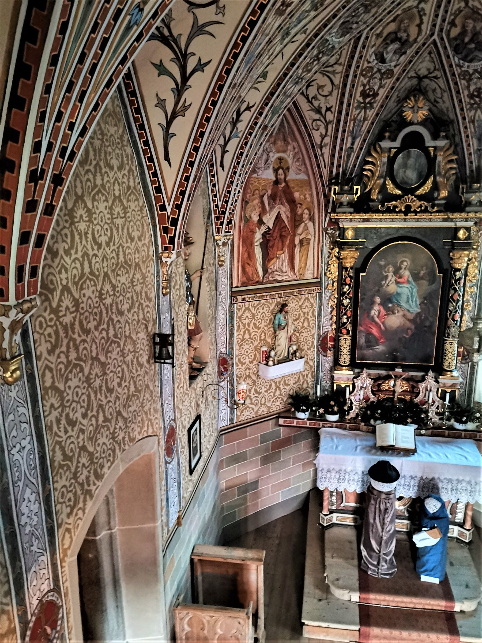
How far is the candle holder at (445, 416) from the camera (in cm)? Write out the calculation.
Edges: (444, 401), (444, 428)
Physical span ≈ 31.5 cm
Span in the image = 428 − 401 = 27 px
Focal length ≈ 500 px
Depth = focal length × physical span ÷ span in the image = 500 × 31.5 ÷ 27 = 583.3 cm
